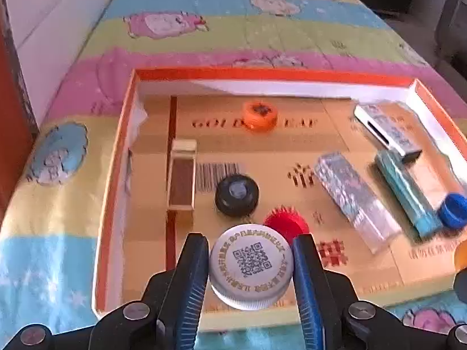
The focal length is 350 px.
Query: To end up at the black cap located at <235, 193>, does the QR code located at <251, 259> have to move farther from the camera or closer to it?
Result: Farther.
Query: Find the shallow orange-rimmed tray located at <168, 103> in the image. Is the QR code to the right or left of it?
Result: Right.
Query: Does the black cap located at <235, 193> measure wider than 0.07 m?
Result: No.
Query: To get the black cap located at <235, 193> onto the shallow orange-rimmed tray located at <168, 103>, is the required image direction down or up?
Result: Up.
Query: i need to know: does the QR code go farther from the camera or closer to the camera when it's moved to the shallow orange-rimmed tray located at <168, 103>?
Result: Farther.
